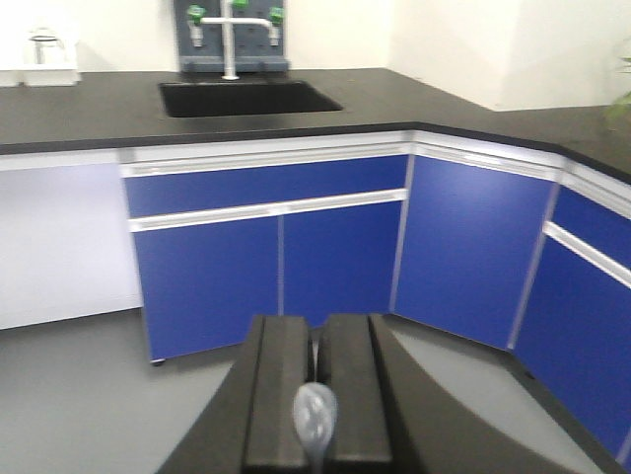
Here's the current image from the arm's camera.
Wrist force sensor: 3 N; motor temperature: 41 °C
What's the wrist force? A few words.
3 N
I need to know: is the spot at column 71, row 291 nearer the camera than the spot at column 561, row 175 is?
no
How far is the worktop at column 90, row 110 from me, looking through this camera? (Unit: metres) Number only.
1.32
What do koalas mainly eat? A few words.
Eucalyptus leaves
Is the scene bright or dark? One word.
Bright
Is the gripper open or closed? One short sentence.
The gripper is closed or nearly closed.
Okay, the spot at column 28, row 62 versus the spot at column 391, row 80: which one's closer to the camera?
spot at column 28, row 62
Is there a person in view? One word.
No
